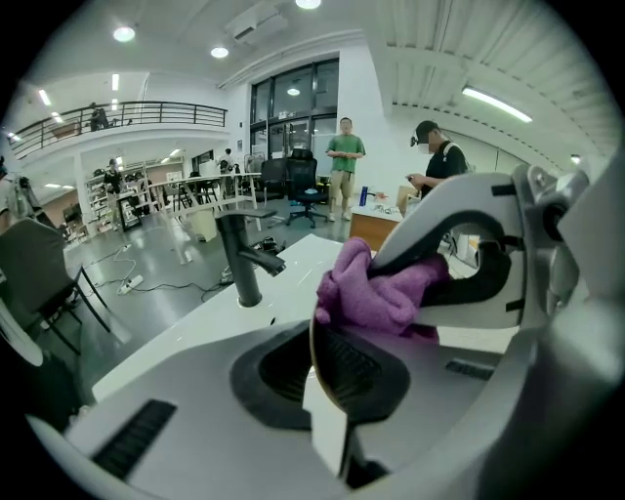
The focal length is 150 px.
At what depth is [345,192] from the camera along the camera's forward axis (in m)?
2.181

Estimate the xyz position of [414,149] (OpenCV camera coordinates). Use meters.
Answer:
(2.220, -2.155, 2.475)

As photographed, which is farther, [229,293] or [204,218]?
[204,218]

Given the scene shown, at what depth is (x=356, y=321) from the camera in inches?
3.11

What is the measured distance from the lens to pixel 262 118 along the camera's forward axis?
151.68 inches

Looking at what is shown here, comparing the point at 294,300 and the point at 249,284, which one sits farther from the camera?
the point at 294,300

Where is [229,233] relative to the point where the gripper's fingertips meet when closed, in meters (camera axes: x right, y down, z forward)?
(-0.125, -0.074, 0.081)

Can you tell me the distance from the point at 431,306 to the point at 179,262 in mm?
1672

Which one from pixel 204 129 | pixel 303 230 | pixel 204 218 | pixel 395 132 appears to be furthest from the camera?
pixel 204 129

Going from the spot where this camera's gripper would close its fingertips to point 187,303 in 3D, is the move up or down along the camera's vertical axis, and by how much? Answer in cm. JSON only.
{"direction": "down", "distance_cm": 29.7}

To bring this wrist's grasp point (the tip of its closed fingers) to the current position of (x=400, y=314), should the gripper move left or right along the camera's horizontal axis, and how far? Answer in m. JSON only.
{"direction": "right", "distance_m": 0.040}

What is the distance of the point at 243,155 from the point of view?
431.1 centimetres

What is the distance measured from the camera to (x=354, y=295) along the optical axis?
0.080 m

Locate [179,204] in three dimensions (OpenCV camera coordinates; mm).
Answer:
(-2744, -896, 2329)

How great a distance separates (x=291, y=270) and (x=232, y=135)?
6231 millimetres

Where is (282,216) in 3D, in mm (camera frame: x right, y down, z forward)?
(-504, -532, 2387)

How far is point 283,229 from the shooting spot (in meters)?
1.888

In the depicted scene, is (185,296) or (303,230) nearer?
(185,296)

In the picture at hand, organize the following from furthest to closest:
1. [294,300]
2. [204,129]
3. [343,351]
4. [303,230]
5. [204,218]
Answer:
[204,129] → [303,230] → [204,218] → [294,300] → [343,351]

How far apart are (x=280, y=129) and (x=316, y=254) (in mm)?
5138

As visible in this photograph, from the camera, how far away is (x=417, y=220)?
0.233ft

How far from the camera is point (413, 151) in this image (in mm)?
2502

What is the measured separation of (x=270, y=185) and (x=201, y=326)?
5.922ft

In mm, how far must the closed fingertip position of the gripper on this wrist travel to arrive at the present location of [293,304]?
185

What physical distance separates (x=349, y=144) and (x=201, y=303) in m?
2.472

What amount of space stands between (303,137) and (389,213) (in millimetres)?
4088

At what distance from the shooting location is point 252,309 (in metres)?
0.251
